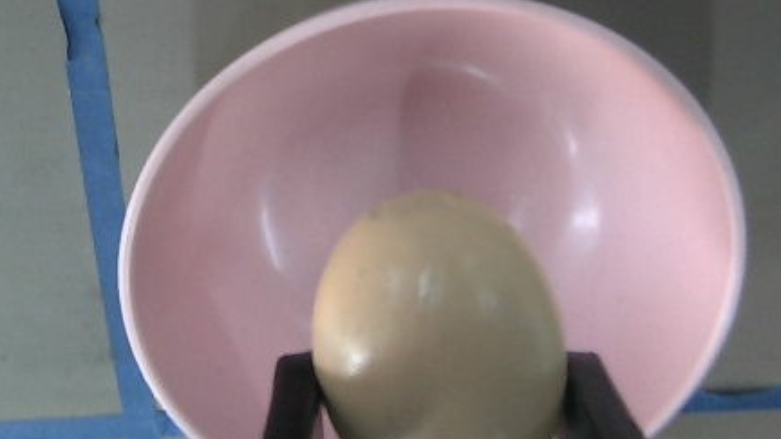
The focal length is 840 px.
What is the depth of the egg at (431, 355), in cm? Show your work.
Physical size ≈ 4.2 cm
Endpoints: (322, 387), (557, 319)
Apparent size = √((557 − 322)² + (387 − 319)²) = 245 px
Depth = focal length × physical size ÷ apparent size = 840 × 4.2 ÷ 245 = 14.4 cm
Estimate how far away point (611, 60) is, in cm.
17.2
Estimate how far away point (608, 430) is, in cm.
12.6
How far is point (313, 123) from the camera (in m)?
0.21
